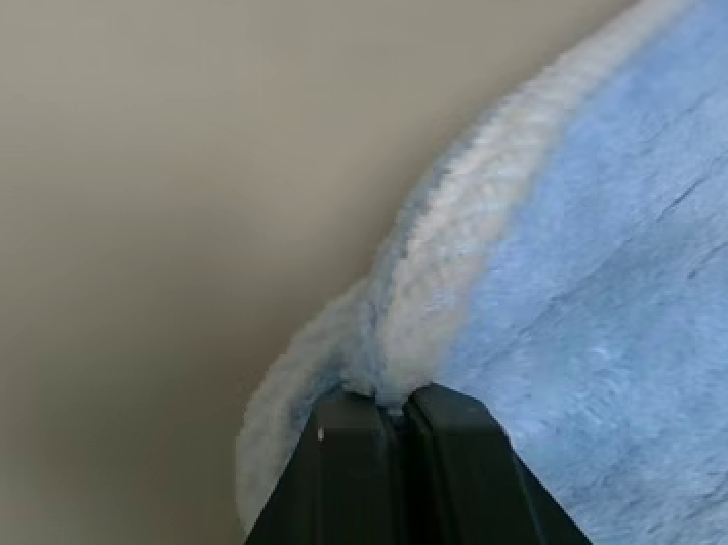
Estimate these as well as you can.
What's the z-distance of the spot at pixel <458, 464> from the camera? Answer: 73 millimeters
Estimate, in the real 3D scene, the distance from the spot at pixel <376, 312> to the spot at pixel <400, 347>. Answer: 5 millimeters
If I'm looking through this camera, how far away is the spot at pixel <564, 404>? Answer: 104 millimeters
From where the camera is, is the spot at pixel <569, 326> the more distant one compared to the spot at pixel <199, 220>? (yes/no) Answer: no
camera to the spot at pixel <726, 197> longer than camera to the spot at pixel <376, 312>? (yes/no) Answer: yes
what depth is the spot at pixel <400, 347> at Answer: 87 millimeters
